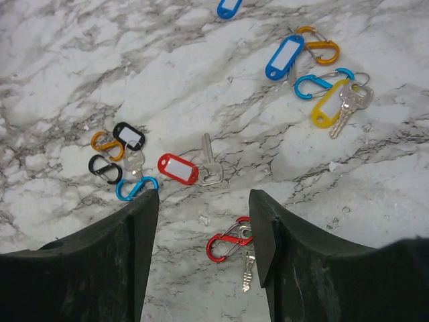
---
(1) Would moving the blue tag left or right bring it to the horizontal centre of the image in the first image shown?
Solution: left
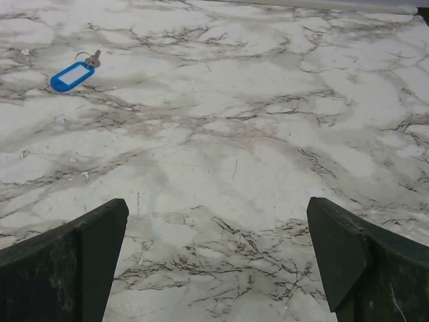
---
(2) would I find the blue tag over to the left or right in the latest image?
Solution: left
